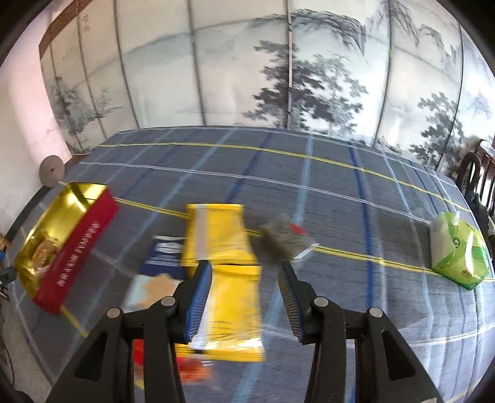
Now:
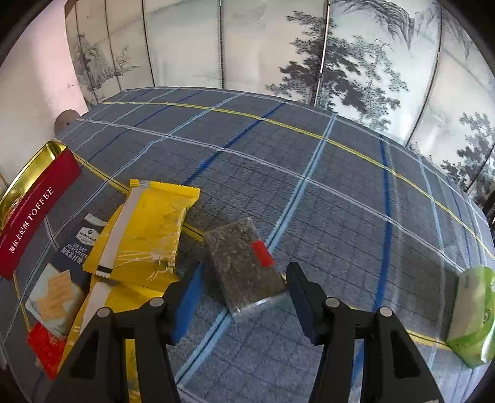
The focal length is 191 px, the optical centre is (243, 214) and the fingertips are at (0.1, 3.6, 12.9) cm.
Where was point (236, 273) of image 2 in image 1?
[289, 241]
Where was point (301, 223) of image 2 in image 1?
[309, 214]
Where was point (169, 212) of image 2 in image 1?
[231, 220]
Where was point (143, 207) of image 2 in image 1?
[210, 220]
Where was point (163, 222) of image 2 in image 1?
[230, 226]
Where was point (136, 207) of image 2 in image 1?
[206, 221]
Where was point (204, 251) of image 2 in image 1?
[260, 240]
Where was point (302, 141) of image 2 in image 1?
[293, 162]
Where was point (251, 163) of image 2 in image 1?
[265, 183]
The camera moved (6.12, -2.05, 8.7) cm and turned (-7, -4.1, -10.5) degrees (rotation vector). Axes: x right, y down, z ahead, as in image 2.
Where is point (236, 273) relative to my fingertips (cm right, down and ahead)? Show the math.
In image 1: (289, 241)
Lens distortion: small
Without the rotation = (289, 241) rotated by (7, 4.1, 10.5) degrees = (299, 227)
Disparity in x = 299 - 236 = 63 px
Pixels from centre = 299 - 243 = 56 px
Depth = (focal length * move right - pixels from centre * move ahead) / disparity = (191 * 6.12 - 56 * 8.7) / 63 = (1168.92 - 487.2) / 63 = 681.72 / 63 = 10.8 cm
Right of the camera: about -0.4 cm
Down from the camera: about 3.5 cm
From the fingertips = (right, down, depth) - fingertips = (-0.4, 3.5, 10.8) - (0.1, 3.6, 12.9) = (-0.5, -0.1, -2.1) cm
Between the fingers? yes
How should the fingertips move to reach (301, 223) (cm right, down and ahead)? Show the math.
In image 1: (309, 214)
Lens distortion: too large to triangulate
Estimated depth: about 15.9 cm
Right of the camera = (x - centre x) * depth / focal length = (301 - 243) * 15.9 / 191 = 4.8 cm
Down from the camera = (y - centre y) * depth / focal length = (223 - 214) * 15.9 / 191 = 0.7 cm
From the fingertips = (right, down, depth) - fingertips = (4.8, 0.7, 15.9) - (0.1, 3.6, 12.9) = (4.7, -2.9, 3.0) cm
Between the fingers? no
